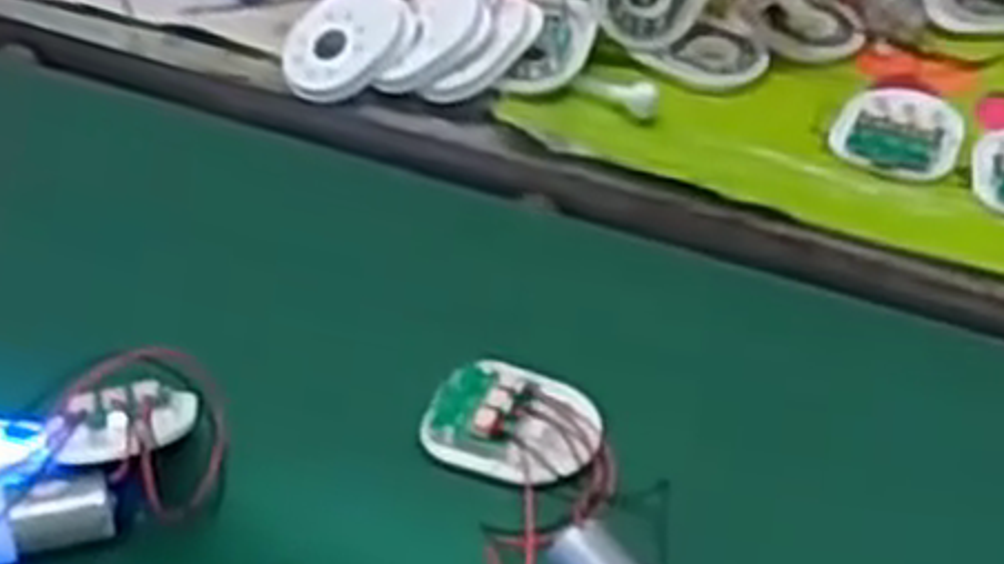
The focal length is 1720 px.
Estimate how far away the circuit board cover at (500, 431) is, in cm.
57.7
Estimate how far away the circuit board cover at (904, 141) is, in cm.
69.5
